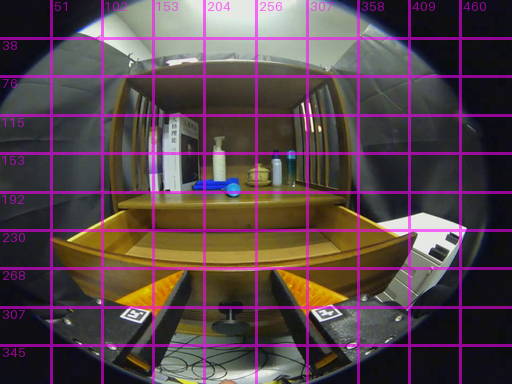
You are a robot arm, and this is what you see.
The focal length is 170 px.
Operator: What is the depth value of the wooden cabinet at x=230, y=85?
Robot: 429mm.
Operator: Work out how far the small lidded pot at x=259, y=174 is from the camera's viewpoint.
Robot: 564mm.
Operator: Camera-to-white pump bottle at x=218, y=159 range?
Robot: 557mm.
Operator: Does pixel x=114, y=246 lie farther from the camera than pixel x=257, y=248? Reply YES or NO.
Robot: NO.
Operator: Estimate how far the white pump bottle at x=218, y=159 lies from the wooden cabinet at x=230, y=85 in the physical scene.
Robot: 285mm.
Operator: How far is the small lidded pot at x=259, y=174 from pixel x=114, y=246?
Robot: 467mm.
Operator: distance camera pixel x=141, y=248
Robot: 321mm.
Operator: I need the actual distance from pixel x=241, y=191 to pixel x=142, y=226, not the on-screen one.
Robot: 297mm.
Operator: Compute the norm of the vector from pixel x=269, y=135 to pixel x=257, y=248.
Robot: 515mm.
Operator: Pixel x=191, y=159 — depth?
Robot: 524mm.
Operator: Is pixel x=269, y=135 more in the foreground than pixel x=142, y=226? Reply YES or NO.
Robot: NO.
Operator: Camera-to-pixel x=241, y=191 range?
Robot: 496mm.
